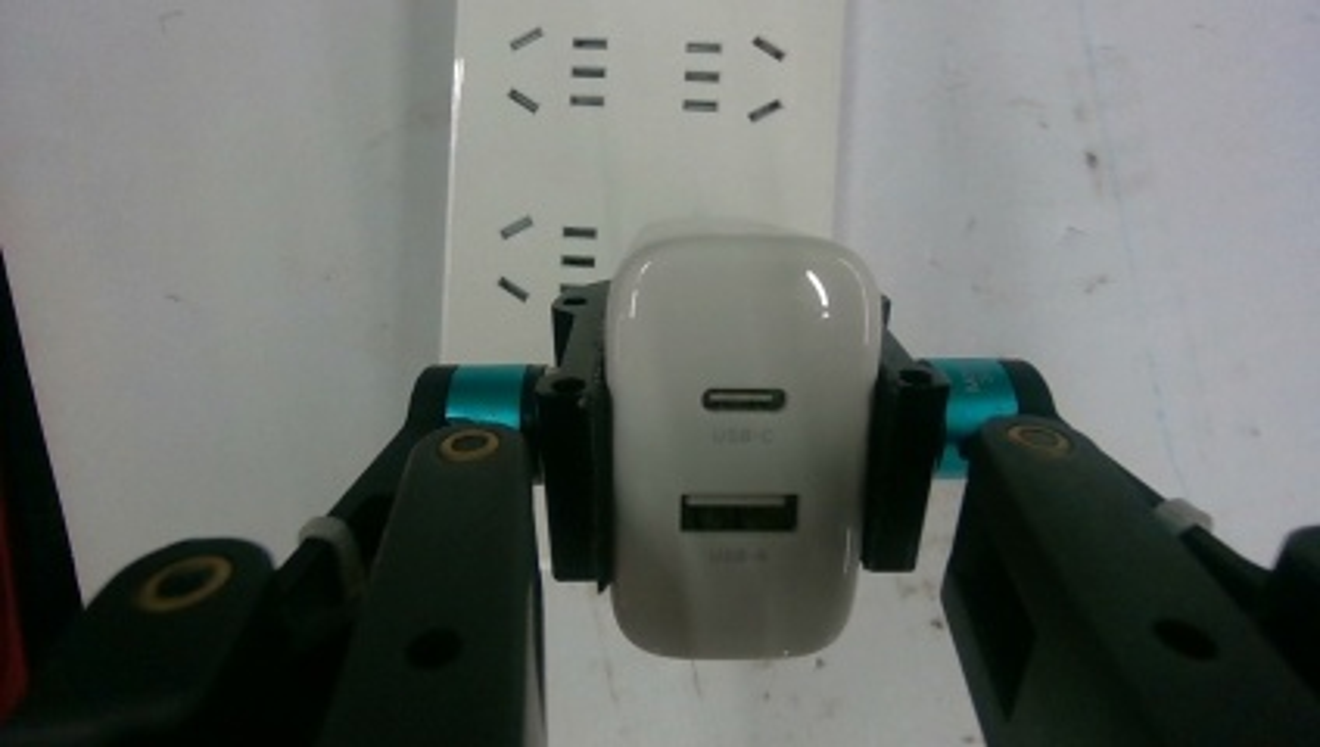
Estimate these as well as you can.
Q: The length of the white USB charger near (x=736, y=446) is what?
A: The longest measurement of the white USB charger near (x=736, y=446) is around 6 cm.
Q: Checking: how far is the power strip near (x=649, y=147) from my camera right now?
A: From the viewpoint of this photo, the power strip near (x=649, y=147) is 15 cm away.
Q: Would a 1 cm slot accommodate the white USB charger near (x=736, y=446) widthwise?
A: no
